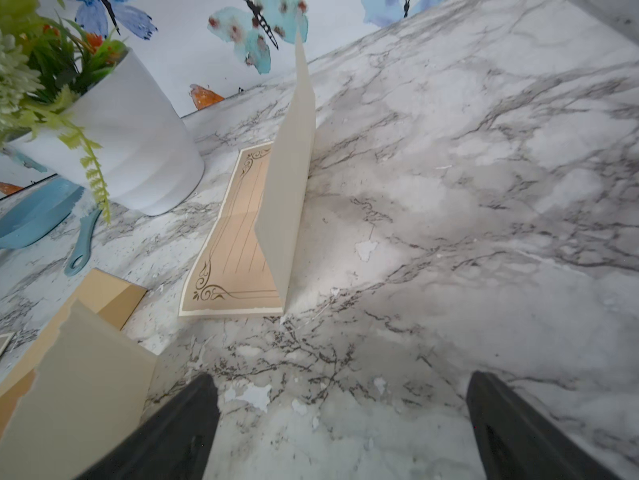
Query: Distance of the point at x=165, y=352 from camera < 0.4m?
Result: yes
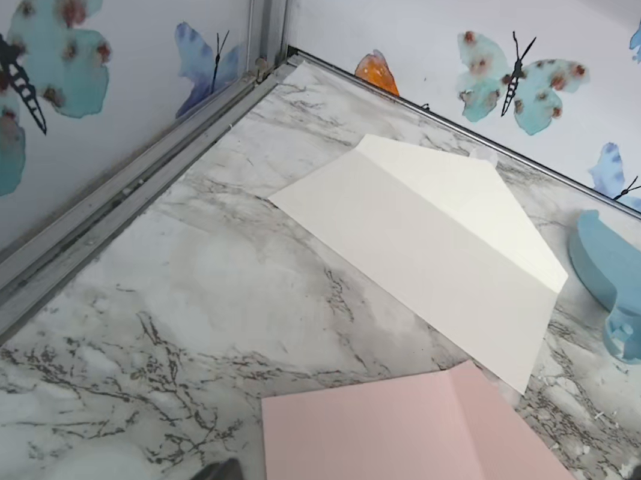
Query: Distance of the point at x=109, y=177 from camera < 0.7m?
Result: yes
